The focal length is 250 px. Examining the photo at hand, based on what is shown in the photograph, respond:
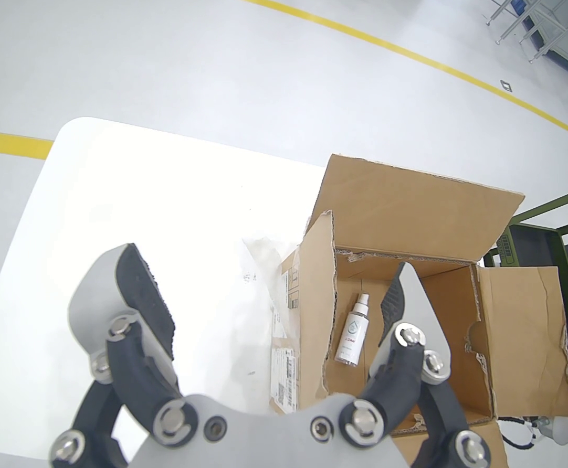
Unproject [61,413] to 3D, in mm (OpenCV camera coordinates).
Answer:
(-334, 268, 318)

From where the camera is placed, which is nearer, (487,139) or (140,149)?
(140,149)

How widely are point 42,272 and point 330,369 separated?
1.726 feet

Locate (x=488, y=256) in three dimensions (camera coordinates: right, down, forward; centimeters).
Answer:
(104.6, 11.2, 127.8)

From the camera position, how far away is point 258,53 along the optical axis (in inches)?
61.99

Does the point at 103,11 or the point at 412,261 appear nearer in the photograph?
the point at 412,261

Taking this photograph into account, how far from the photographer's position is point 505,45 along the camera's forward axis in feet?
8.613

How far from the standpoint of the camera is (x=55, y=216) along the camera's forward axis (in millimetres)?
409

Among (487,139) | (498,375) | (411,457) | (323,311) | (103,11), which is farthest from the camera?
(487,139)

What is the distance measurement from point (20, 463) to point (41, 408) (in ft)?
1.641

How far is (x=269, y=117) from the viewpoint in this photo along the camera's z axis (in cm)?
143.1

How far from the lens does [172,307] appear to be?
1.357ft

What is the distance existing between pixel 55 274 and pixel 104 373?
447 mm

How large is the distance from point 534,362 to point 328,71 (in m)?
1.841

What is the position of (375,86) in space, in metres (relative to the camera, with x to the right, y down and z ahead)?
(0.619, -1.001, 1.768)

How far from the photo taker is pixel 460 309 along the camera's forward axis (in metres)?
0.420

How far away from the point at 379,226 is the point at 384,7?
276.4cm

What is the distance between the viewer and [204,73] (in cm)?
140.8

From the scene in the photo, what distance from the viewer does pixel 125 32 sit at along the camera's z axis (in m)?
1.355

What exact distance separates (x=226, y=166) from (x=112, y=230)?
0.832 feet

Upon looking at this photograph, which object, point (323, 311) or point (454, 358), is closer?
point (323, 311)

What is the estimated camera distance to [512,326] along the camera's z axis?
0.377 meters

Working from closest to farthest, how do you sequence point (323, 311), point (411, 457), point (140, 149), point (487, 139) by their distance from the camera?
1. point (323, 311)
2. point (411, 457)
3. point (140, 149)
4. point (487, 139)
